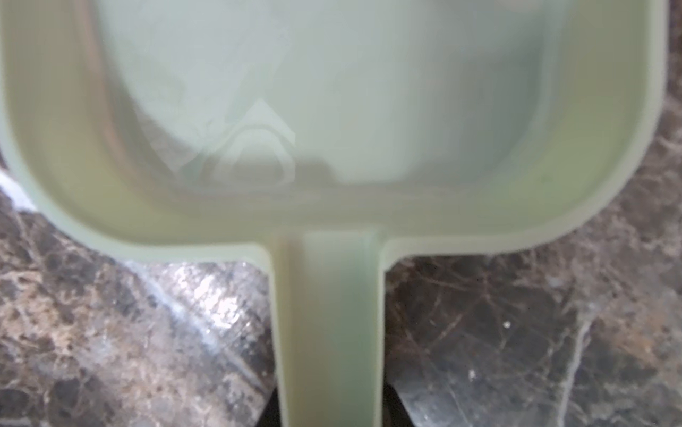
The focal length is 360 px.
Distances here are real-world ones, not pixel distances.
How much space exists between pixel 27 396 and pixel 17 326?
0.02 metres

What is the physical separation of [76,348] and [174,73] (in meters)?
0.07

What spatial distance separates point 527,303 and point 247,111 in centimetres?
8.5

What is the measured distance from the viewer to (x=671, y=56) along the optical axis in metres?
0.09

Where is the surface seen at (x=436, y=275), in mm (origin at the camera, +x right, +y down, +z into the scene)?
(25, 15, 95)

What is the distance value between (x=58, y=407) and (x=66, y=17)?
96 millimetres

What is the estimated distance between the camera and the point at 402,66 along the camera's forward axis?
84mm

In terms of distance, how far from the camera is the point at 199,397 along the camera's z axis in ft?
0.33

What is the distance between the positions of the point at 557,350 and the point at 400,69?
3.18 inches

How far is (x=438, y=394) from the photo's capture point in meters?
0.10

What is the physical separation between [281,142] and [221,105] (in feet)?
0.05

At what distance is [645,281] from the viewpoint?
0.10 m

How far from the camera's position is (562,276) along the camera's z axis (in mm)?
95

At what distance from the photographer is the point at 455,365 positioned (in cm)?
9.9

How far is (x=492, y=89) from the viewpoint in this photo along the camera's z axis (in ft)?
0.28

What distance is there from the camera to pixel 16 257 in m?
0.09

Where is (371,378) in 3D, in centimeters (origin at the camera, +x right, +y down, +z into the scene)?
(0.6, 3.0, 7.2)

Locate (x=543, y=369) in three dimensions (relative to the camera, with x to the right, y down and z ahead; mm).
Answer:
(54, 39, 100)
